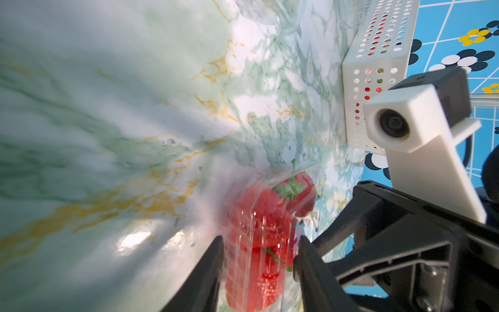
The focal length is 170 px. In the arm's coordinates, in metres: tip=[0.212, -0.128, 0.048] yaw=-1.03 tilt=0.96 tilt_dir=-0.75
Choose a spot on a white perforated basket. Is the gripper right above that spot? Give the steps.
White perforated basket: at (376, 60)
Where the gripper would land: (213, 219)
Offset right in the picture ~ 0.238 m
Offset up in the picture ~ 0.121 m
Picture right, in the arm's axes = (cos(yaw), sin(yaw)) = (cos(-1.03), sin(-1.03)) = (0.515, -0.857)
Picture up, in the arm's axes = (-sin(yaw), cos(yaw)) = (0.857, 0.515)
Move = offset right * picture right + offset up * picture up = 0.238 * (0.515, -0.857) + 0.121 * (0.857, 0.515) = (0.226, -0.142) m
Target = tip + move = (0.212, -0.128) + (0.226, -0.142) = (0.438, -0.270) m
Distance to move = sqrt(0.226**2 + (-0.142)**2) = 0.267 m
Lined up (within 0.02 m)? 0.267 >= 0.02, so no
